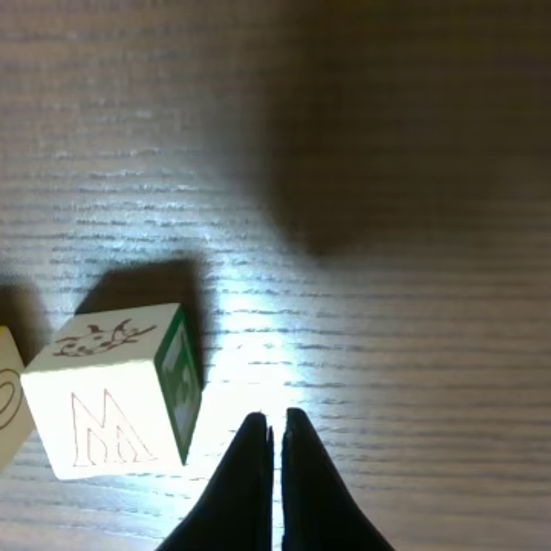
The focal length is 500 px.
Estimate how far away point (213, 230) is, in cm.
12.4
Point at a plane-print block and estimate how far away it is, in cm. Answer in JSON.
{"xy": [110, 380], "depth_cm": 10.5}
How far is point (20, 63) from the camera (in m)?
0.112
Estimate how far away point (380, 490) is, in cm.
15.0
